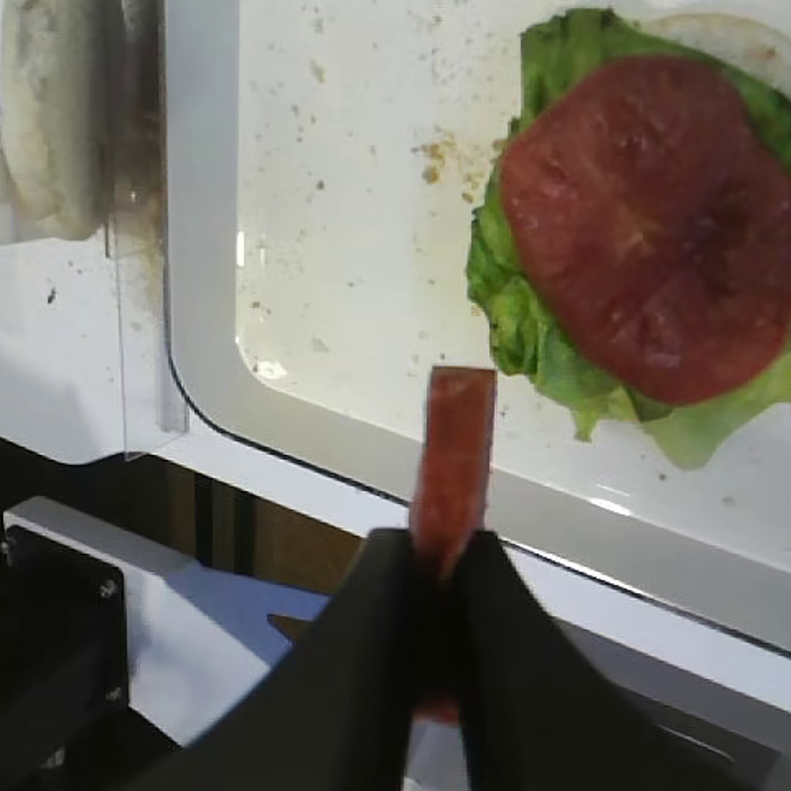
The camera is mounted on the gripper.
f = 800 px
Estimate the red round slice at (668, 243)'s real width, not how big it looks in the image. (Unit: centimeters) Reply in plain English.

About 6 centimetres.

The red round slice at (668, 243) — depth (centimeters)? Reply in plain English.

Estimated at 19 centimetres.

